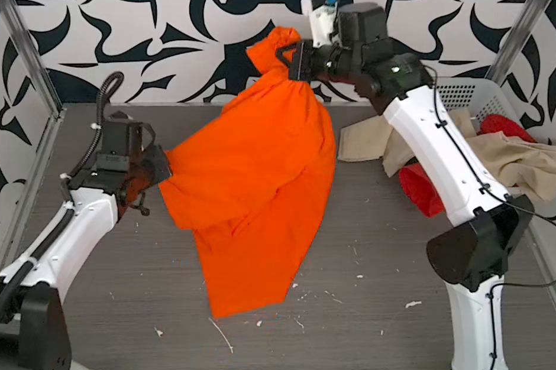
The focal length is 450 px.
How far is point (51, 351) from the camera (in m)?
0.451
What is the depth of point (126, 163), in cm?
68.1
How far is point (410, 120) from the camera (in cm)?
58.7
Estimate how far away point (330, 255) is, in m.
0.948
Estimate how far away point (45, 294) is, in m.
0.438
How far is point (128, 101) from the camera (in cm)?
128.2
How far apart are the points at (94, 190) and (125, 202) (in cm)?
5.3
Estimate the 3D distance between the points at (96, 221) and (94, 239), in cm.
2.2
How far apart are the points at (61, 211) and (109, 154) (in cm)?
14.1
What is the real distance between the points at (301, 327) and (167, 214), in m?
0.345
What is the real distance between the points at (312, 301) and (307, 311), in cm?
2.3
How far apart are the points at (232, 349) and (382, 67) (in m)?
0.575
